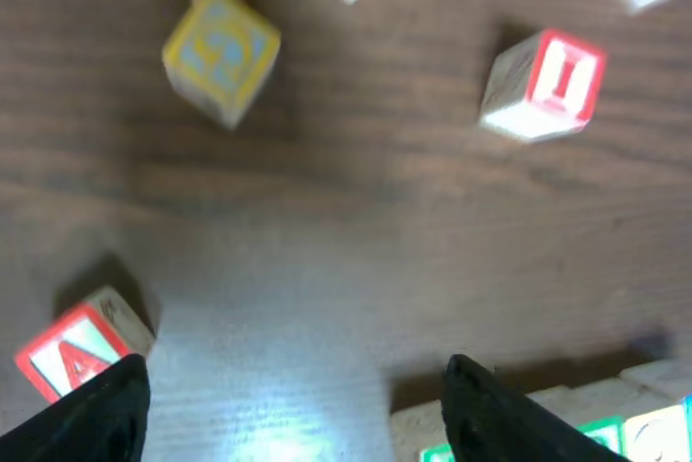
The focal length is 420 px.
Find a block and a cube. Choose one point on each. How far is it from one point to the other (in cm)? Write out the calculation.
Block: at (222, 45), depth: about 13.9 cm
Cube: at (100, 333), depth: about 13.6 cm
Offset across the image: about 10.3 cm
Depth offset = 13.9 - 13.6 = 0.3 cm
Total distance = sqrt(offset across the image^2 + depth offset^2) = sqrt(10.3^2 + 0.3^2) = 10.3 cm
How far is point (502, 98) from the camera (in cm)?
17.4
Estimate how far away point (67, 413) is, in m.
0.068
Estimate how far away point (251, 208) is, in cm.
17.4
